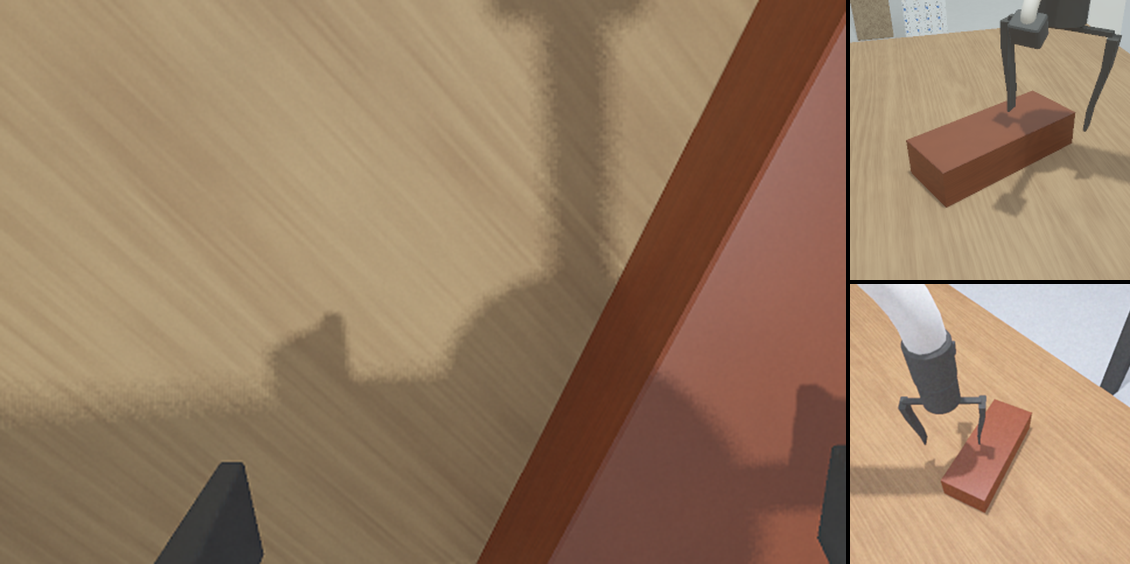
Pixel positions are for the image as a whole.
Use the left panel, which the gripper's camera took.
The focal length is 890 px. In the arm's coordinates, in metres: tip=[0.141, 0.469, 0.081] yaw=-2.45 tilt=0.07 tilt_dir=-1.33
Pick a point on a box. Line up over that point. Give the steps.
Box: at (799, 315)
Where the gripper would land: (526, 334)
Offset right in the picture ≈ 0.049 m
Offset up in the picture ≈ 0.023 m
Picture right, in the arm's axes = (cos(yaw), sin(yaw)) = (cos(-2.45), sin(-2.45)) = (-0.770, -0.638)
Picture up, in the arm's axes = (-sin(yaw), cos(yaw)) = (0.638, -0.770)
Move = offset right × picture right + offset up × picture up = 0.049 × (-0.770, -0.638) + 0.023 × (0.638, -0.770) = (-0.023, -0.049) m
Target = tip + move = (0.141, 0.469) + (-0.023, -0.049) = (0.118, 0.420) m
Distance to move = √((-0.023)² + (-0.049)²) = 0.054 m
Lined up before the move (within 0.02 m)? 0.054 ≥ 0.02, so no
